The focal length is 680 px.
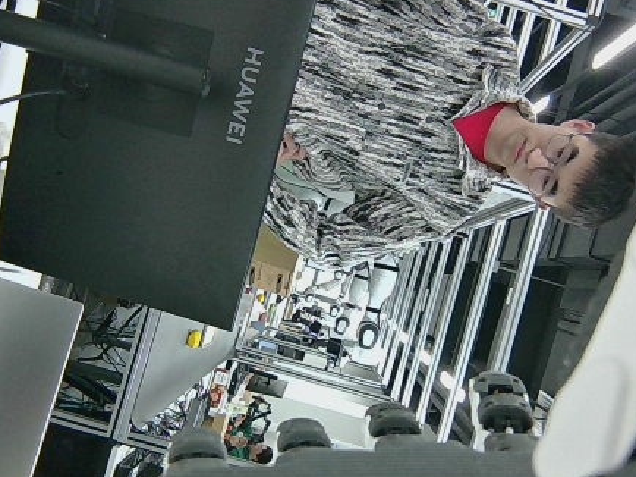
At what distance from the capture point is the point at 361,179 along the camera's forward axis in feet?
5.158

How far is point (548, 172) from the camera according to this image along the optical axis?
1301mm

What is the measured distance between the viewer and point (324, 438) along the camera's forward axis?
184 millimetres

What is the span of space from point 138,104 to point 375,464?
732mm

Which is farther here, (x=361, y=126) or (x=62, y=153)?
(x=361, y=126)

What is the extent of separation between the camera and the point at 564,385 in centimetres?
10.6

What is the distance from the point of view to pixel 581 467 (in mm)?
96

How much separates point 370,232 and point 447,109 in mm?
336

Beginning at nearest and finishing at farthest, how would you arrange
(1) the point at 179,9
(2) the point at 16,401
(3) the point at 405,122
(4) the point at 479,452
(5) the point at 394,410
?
(4) the point at 479,452 < (5) the point at 394,410 < (1) the point at 179,9 < (2) the point at 16,401 < (3) the point at 405,122

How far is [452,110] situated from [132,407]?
1.329 metres

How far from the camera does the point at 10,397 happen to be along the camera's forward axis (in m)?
0.914

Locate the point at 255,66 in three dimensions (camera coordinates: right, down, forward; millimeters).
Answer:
(-69, -191, 768)

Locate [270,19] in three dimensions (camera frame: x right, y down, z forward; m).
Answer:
(-0.052, -0.241, 0.764)

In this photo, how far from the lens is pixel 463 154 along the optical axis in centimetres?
150.3

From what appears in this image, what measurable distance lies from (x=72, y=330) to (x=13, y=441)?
6.68 inches

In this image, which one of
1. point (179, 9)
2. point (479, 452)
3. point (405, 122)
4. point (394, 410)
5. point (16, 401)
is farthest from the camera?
point (405, 122)

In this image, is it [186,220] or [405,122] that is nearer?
[186,220]

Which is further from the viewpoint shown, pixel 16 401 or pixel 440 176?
pixel 440 176

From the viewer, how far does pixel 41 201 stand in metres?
0.830

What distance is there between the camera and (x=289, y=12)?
0.762 metres

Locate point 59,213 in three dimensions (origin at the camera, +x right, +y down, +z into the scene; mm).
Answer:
(-309, -29, 827)

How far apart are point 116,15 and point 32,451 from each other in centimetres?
56.3

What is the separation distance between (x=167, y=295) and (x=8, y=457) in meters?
0.336
